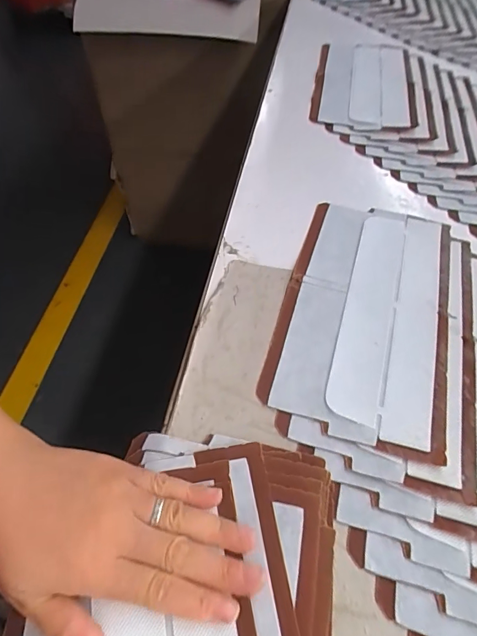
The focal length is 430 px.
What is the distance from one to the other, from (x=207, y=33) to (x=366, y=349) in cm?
74.8

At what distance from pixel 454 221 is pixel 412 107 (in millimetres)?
175

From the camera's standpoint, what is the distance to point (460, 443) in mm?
269

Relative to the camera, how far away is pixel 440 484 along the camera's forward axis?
0.26 meters

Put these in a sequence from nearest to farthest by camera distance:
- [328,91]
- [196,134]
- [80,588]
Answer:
[80,588] < [328,91] < [196,134]

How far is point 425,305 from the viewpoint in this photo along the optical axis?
13.35 inches

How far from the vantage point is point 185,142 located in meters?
1.23

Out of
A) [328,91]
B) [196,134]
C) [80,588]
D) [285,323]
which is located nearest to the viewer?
[80,588]

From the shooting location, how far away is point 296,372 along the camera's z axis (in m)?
0.31

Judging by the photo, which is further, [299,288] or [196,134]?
[196,134]

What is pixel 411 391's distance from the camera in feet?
0.97

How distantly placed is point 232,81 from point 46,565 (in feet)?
3.23

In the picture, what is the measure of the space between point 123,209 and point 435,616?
1469 mm

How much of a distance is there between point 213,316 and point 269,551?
0.548 feet

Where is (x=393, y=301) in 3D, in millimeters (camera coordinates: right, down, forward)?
(122, -13, 342)

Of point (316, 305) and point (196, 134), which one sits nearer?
point (316, 305)

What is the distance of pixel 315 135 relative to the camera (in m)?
0.50

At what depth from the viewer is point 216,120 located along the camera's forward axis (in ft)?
3.66

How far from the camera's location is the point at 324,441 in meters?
0.28

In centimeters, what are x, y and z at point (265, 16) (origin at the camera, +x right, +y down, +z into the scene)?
(5.0, -54.7, 78.8)

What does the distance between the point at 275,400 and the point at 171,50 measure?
2.787 ft

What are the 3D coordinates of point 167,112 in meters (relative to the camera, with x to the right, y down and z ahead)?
(-0.186, -0.540, 1.141)

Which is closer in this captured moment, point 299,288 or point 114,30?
point 299,288
